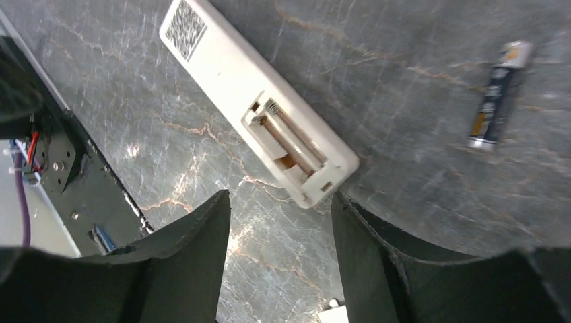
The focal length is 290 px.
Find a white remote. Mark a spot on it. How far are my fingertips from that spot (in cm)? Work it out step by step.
Where the fingertips would meet: at (280, 195), depth ≈ 15.0 cm
White remote: at (302, 151), depth ≈ 15.5 cm
Ahead = object depth − fingertip depth = 15.5 − 15.0 = 0.5 cm
Right of the fingertips ≈ 1.1 cm
Down from the fingertips ≈ -2.3 cm
Distance = √(ahead² + right² + down²) = √(0.5² + 1.1² + (-2.3)²) = 2.6 cm
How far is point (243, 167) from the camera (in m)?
0.192
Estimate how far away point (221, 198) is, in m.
0.128
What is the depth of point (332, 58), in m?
0.153
